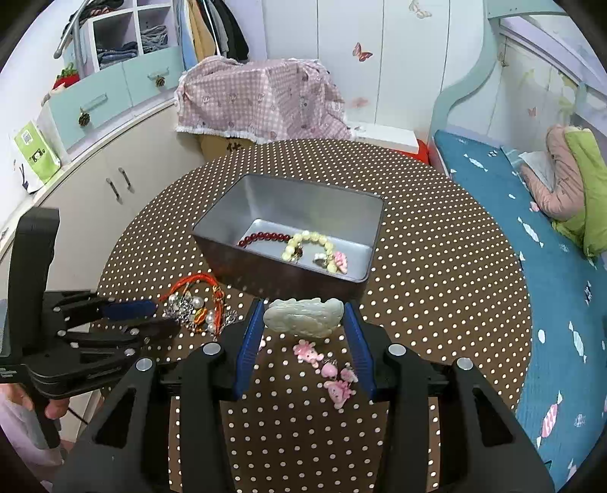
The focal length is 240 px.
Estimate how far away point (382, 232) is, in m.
0.258
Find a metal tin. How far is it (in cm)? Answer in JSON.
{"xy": [352, 231], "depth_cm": 23.4}
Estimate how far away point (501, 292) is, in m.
0.187
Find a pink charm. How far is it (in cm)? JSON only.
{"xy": [338, 262], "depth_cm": 21.8}
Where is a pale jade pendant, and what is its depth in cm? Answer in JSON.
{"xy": [303, 317], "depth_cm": 11.7}
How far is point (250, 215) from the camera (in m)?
0.266
